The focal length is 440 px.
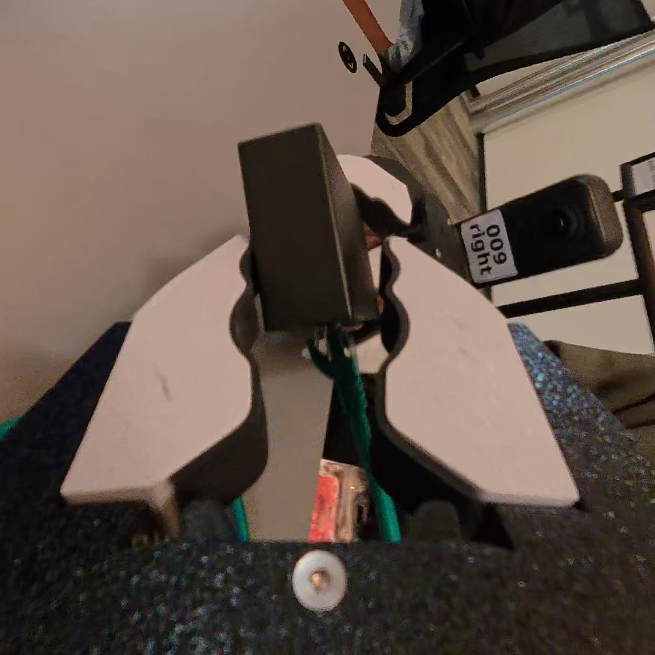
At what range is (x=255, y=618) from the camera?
0.164ft

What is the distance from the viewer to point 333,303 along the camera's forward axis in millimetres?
109

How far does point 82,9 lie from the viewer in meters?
0.221

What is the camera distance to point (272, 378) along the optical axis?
0.296 metres

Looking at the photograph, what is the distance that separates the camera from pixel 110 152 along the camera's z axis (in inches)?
8.82

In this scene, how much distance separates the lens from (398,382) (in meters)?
0.080

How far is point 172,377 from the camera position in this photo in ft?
0.264

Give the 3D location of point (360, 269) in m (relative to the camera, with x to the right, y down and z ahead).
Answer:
(0.010, -0.018, 0.132)

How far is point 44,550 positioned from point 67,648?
15 mm

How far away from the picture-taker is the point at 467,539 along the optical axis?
0.233 feet

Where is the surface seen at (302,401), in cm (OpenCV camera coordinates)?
(-1.8, 4.9, 31.6)

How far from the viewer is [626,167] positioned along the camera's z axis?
3.382 ft

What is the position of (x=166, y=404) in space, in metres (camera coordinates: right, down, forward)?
(-0.027, 0.012, 0.076)
